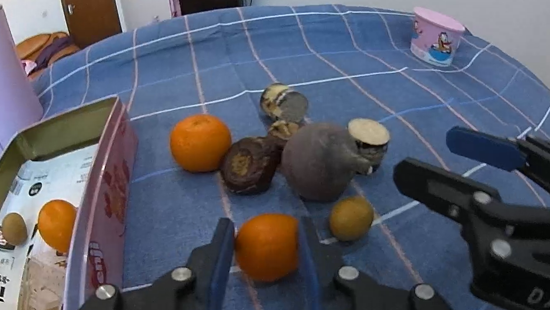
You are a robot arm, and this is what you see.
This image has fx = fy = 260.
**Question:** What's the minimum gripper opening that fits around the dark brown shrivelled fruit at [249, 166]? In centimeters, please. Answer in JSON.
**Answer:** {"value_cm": 3.5}

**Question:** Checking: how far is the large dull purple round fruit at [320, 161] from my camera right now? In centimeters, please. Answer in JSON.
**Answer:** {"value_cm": 13.6}

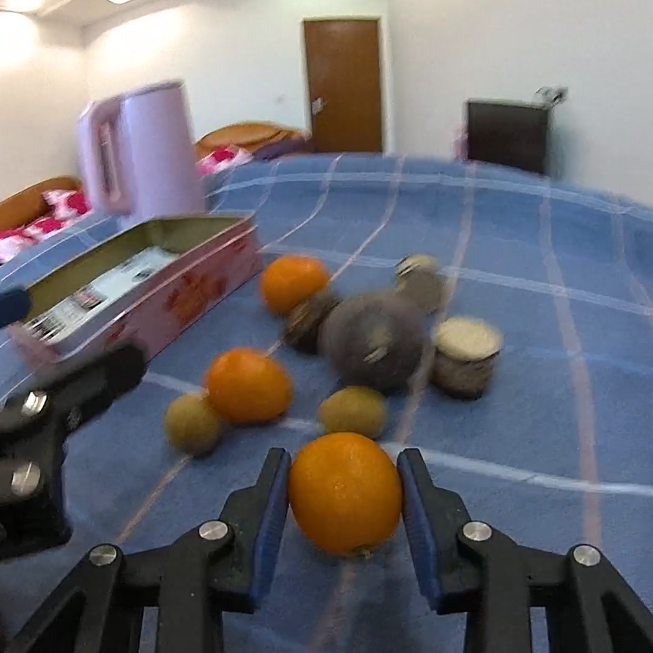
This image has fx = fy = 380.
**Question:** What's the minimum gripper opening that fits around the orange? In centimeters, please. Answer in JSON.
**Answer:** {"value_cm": 3.1}

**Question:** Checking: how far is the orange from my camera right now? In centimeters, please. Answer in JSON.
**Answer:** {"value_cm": 9.4}

